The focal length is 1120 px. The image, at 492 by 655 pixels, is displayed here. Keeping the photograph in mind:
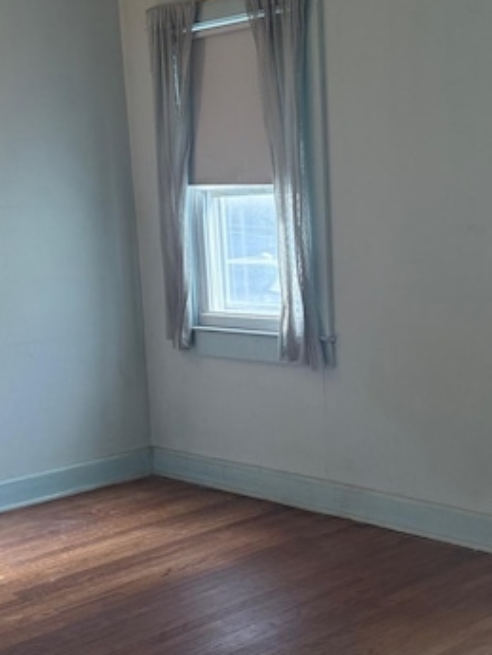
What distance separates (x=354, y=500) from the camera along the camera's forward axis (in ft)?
15.7

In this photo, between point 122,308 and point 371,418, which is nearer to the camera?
point 371,418

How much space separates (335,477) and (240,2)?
2099 mm

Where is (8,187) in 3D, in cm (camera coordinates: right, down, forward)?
(-109, -64, 527)

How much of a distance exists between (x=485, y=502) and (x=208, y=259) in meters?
1.92

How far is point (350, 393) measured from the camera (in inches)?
187

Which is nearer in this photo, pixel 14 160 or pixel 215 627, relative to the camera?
pixel 215 627

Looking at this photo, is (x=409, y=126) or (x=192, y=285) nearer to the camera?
(x=409, y=126)

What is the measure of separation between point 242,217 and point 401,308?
112cm

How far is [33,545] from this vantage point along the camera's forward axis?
471 centimetres

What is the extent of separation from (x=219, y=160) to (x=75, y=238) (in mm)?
848

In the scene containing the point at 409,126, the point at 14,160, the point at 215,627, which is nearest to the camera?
the point at 215,627

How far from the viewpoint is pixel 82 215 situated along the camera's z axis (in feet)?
18.2

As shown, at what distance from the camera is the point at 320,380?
4.89 meters

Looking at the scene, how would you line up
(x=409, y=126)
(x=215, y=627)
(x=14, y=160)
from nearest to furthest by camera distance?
1. (x=215, y=627)
2. (x=409, y=126)
3. (x=14, y=160)

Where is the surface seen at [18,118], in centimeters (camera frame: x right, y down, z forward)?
(-104, -95, 528)

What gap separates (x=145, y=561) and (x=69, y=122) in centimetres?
221

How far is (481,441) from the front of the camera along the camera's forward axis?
4.26 meters

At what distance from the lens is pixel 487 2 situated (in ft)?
13.3

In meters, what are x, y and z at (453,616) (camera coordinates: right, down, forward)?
(0.69, 0.96, 3.63)

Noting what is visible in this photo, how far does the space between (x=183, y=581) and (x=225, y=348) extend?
147 centimetres

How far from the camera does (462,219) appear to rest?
13.9 ft

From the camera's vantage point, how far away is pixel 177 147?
5317mm
